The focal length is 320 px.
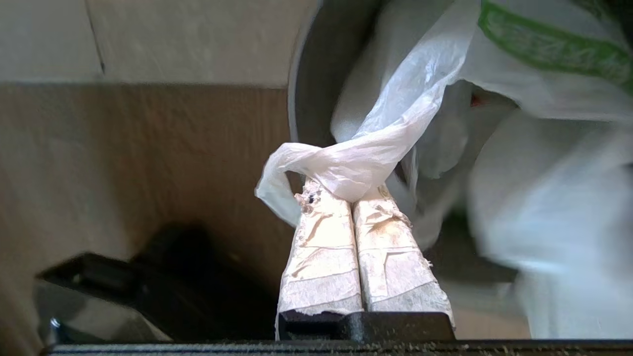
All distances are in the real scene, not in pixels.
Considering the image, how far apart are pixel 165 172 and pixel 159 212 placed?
120 mm

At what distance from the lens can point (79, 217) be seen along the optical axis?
905 mm

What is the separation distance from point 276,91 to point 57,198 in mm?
780

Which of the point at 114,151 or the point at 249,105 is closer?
the point at 249,105

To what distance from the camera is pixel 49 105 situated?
30.37 inches

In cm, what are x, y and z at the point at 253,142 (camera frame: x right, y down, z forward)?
(-11.7, -7.0, 59.4)

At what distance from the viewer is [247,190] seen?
25.16 inches

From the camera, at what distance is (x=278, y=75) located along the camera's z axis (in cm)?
53.0

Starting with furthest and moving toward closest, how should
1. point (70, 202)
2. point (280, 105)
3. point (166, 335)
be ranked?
point (70, 202) → point (280, 105) → point (166, 335)

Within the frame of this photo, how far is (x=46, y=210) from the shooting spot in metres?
0.94

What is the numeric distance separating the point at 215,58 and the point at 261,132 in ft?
0.49

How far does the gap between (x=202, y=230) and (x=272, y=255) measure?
0.567 ft

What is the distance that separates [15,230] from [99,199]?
0.50 metres

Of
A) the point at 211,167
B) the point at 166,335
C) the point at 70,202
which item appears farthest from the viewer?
the point at 70,202

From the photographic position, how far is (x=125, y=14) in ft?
1.97

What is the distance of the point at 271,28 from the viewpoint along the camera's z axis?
0.51m

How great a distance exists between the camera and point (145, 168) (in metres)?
0.73

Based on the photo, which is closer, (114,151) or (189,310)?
(189,310)

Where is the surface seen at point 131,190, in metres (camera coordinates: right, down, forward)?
(-0.450, 0.024, 0.775)

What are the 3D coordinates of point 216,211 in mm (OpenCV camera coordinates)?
(-217, 68, 693)

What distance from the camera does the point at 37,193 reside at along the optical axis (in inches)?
36.31

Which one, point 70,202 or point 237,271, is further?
point 70,202

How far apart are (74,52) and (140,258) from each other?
0.47m
